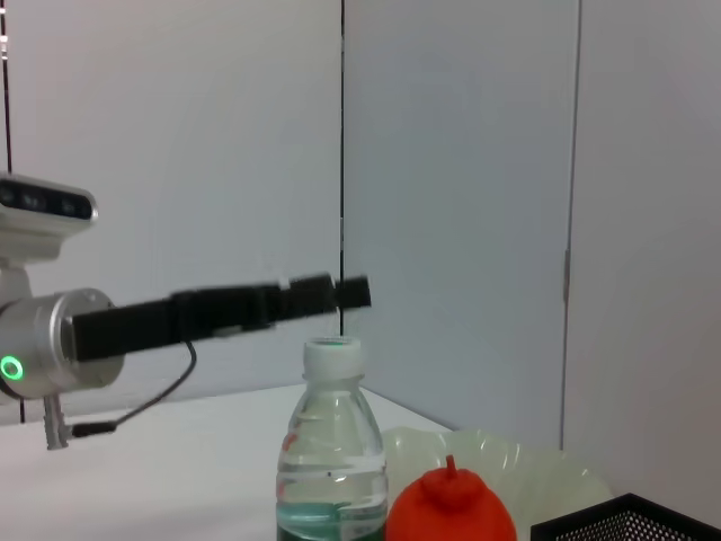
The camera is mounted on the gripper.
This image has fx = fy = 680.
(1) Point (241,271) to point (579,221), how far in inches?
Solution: 17.8 in
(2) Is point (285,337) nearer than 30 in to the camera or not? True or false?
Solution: false
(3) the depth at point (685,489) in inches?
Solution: 20.8 in
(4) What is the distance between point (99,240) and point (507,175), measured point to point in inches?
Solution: 18.5 in
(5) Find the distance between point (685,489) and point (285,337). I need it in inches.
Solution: 21.3 in
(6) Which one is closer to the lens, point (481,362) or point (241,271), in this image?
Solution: point (481,362)
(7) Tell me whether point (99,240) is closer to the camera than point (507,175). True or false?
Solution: false
